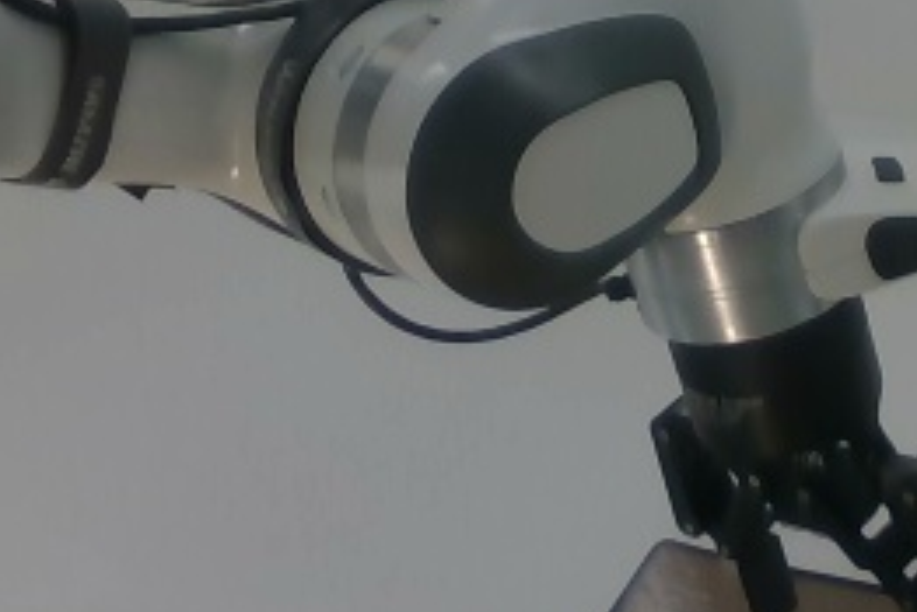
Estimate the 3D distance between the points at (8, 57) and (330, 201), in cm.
10.7
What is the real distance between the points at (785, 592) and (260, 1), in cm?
33.3
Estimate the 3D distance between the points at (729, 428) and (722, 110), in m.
0.133
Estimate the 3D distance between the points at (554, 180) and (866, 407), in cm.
18.6
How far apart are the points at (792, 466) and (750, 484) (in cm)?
2.0
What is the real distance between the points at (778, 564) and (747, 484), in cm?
7.5
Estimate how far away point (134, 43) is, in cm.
68.5
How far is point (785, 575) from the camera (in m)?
0.882
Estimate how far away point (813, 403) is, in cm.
76.5
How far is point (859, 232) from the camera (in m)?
0.739
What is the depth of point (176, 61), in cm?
69.8
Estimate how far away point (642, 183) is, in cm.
66.8
